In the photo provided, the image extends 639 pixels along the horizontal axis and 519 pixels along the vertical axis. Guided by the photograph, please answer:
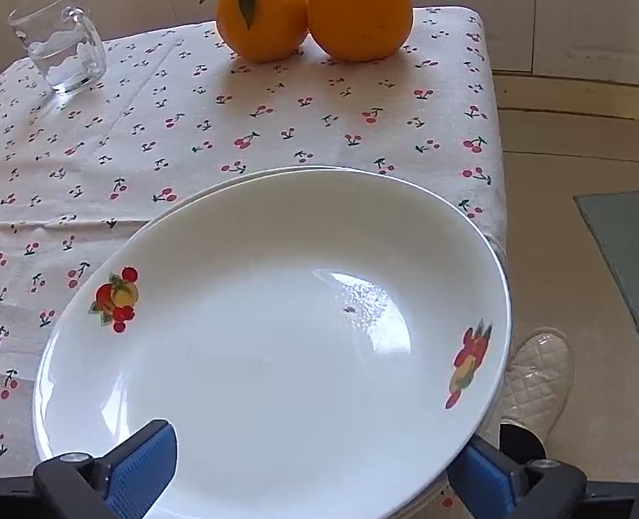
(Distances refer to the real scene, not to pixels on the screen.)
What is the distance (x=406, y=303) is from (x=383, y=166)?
0.464 feet

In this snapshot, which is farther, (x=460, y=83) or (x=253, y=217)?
(x=460, y=83)

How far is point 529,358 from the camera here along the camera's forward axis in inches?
25.98

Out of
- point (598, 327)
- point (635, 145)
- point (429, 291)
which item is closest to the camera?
point (429, 291)

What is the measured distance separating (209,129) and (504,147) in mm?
914

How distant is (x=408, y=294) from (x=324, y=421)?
56mm

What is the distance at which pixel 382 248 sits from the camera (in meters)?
0.21

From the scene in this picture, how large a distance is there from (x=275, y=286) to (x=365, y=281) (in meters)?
0.04

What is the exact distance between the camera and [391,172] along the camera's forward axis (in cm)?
31.1

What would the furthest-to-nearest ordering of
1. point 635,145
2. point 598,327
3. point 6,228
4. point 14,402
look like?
1. point 635,145
2. point 598,327
3. point 6,228
4. point 14,402

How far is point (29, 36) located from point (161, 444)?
454mm

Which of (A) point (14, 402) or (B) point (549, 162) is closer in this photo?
(A) point (14, 402)

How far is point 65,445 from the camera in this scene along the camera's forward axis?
160 mm

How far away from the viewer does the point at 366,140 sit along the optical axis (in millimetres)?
336

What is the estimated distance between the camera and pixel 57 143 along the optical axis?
1.340 feet

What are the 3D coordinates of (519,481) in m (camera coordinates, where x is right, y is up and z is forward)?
(0.037, -0.040, 0.088)

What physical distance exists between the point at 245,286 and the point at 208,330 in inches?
0.96

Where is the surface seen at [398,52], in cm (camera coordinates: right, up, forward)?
(6.3, 16.8, 40.6)

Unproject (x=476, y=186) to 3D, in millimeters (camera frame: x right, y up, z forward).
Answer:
(88, 43, 294)

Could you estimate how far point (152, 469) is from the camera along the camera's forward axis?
0.368 feet

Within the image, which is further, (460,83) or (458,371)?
(460,83)

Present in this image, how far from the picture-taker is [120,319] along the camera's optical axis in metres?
0.21

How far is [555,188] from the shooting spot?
1.03 metres
